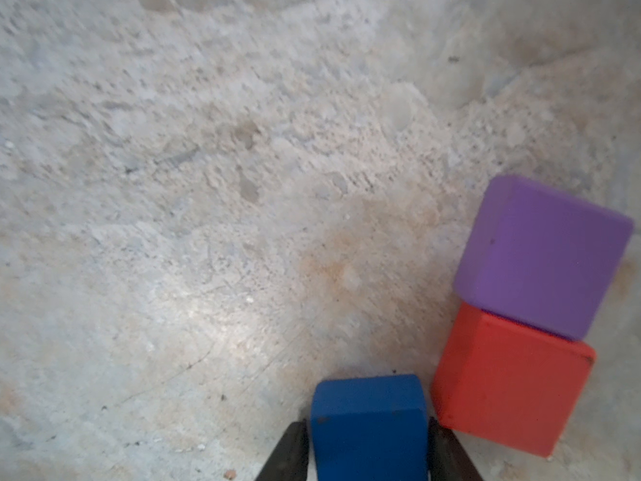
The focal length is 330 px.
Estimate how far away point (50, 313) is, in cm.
9.2
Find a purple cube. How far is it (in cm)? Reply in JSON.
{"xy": [546, 243], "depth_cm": 7.3}
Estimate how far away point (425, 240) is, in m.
0.088
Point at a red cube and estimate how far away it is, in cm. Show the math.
Position in the image: (511, 374)
Edges: (491, 439), (528, 327)
Apparent span = sqrt((528 - 491)^2 + (439 - 327)^2) = 118 px
Actual span: about 2.9 cm
Depth = focal length * actual span / apparent span = 330 * 2.9 / 118 = 8.1 cm
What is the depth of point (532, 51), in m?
0.080
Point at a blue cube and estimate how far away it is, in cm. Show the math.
Position in the image: (366, 414)
Edges: (314, 450), (426, 443)
Apparent span = sqrt((426 - 314)^2 + (450 - 443)^2) = 112 px
Actual span: about 2.9 cm
Depth = focal length * actual span / apparent span = 330 * 2.9 / 112 = 8.5 cm
